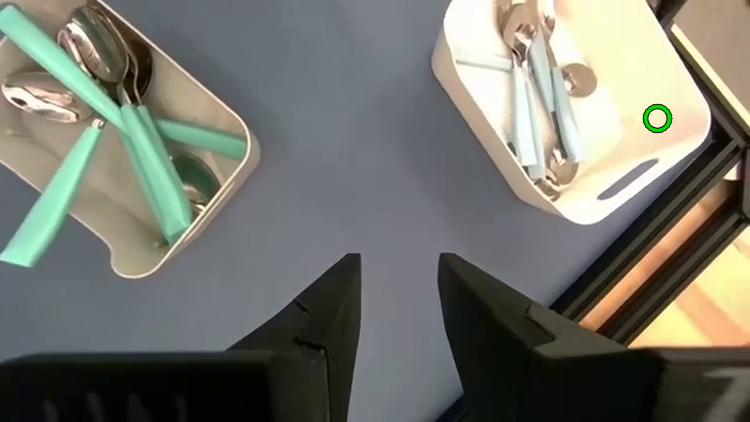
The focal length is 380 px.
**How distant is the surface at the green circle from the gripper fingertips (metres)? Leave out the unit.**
0.327

